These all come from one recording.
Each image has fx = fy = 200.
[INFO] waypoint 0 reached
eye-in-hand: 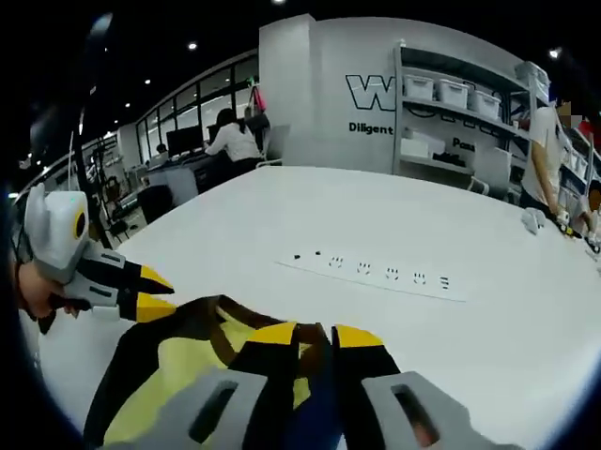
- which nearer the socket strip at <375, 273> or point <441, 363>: point <441, 363>
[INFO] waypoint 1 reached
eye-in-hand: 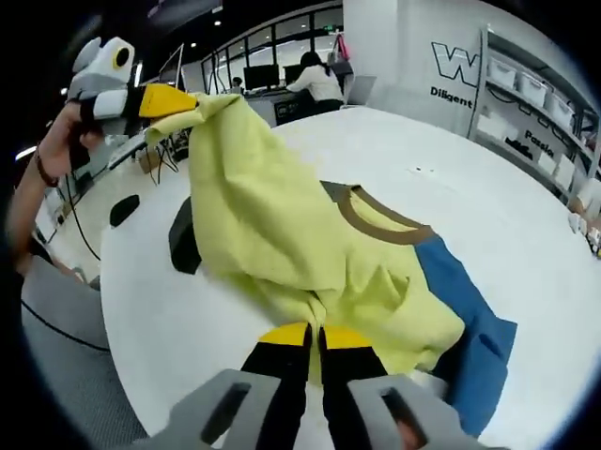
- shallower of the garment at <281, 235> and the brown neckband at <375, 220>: the garment
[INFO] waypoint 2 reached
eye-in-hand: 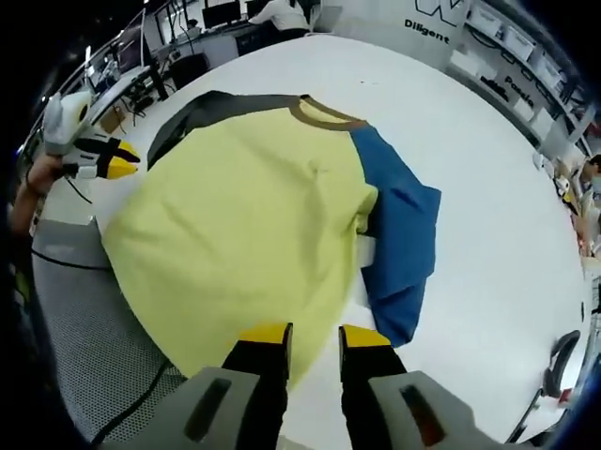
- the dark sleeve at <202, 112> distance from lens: 27.7 cm
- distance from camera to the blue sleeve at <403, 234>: 17.0 cm
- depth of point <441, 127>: 30.0 cm
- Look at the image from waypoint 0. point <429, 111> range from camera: 164.9 cm
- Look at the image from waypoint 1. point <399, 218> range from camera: 24.6 cm
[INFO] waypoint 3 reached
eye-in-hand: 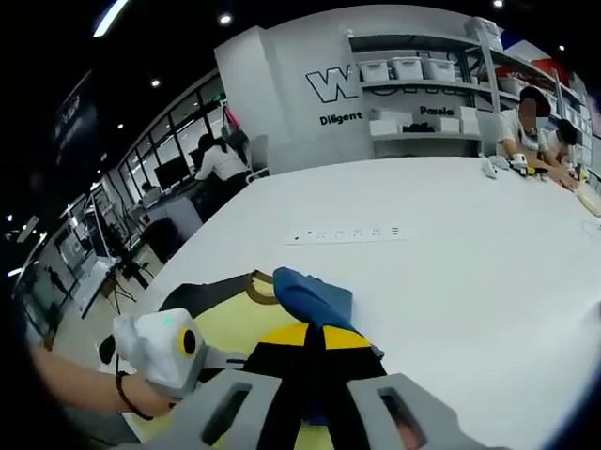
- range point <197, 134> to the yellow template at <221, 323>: 406.9 cm
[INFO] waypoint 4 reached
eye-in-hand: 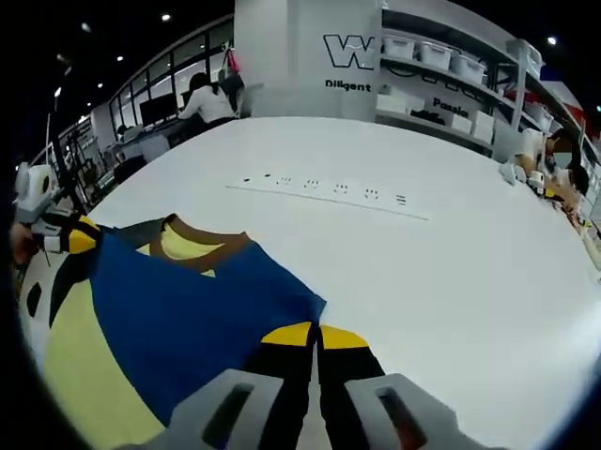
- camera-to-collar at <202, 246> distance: 18.2 cm
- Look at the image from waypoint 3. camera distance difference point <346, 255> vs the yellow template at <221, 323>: 7.9 cm
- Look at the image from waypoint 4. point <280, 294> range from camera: 14.2 cm
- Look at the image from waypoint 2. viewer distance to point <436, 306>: 17.7 cm
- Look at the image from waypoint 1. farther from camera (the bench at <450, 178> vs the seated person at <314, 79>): the seated person
